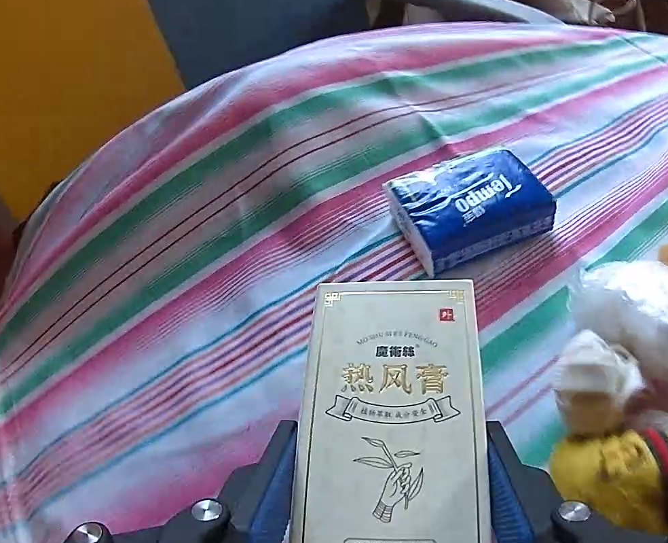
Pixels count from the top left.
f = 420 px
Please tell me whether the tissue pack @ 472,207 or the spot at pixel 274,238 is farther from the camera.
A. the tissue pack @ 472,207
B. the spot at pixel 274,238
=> B
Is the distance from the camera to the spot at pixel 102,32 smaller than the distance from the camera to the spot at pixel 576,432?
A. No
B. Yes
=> A
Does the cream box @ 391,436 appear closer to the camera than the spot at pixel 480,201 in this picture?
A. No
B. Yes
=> B
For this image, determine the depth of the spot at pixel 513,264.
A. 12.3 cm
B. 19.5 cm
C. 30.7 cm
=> B
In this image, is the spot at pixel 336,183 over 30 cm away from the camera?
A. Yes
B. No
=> B
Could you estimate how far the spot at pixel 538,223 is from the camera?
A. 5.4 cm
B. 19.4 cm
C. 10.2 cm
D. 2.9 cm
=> B
